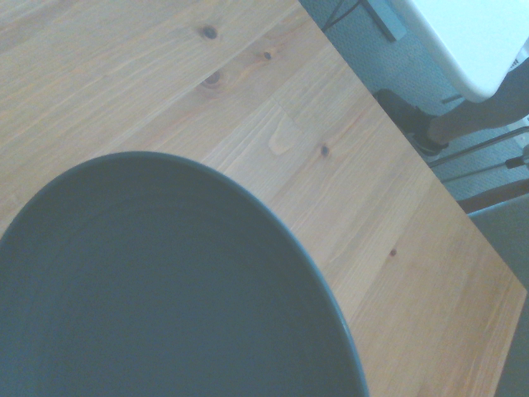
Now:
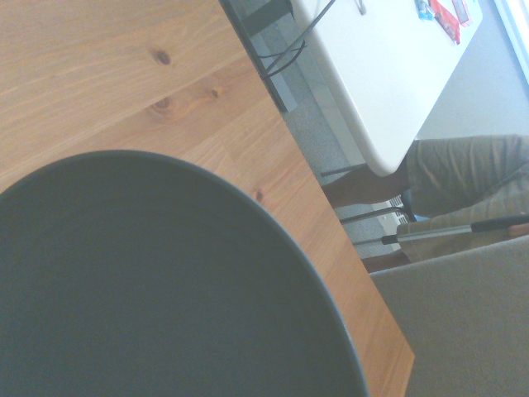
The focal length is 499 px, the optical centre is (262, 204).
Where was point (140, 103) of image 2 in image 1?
[190, 83]
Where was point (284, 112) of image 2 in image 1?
[393, 41]
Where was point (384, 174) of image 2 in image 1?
[480, 99]
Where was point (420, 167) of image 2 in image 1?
out of view
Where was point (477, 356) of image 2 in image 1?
out of view
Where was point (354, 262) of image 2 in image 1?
[444, 202]
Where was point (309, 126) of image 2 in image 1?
[423, 51]
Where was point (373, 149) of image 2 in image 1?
[462, 75]
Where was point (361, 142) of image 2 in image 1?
[448, 70]
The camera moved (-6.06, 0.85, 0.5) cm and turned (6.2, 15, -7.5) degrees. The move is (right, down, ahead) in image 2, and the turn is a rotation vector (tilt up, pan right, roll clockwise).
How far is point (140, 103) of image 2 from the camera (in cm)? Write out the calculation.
Match in image 1: (190, 83)
Lens distortion: small
With the camera's turn undone = (190, 83) rotated by (-6.2, -15, 7.5) degrees = (66, 115)
Disparity in x = 66 - 140 = -74 px
Pixels from centre = 66 - 262 = -196 px
Depth = (focal length · move right - pixels from centre · move ahead) / disparity = (499 · (-6.06) - (-196) · 0.5) / (-74) = (-3023.94 - (-98)) / (-74) = -2925.94 / (-74) = 39.5 cm
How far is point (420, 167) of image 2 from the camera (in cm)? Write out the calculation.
Match in image 1: out of view, so can't triangulate
Estimated depth ≈ 144.8 cm
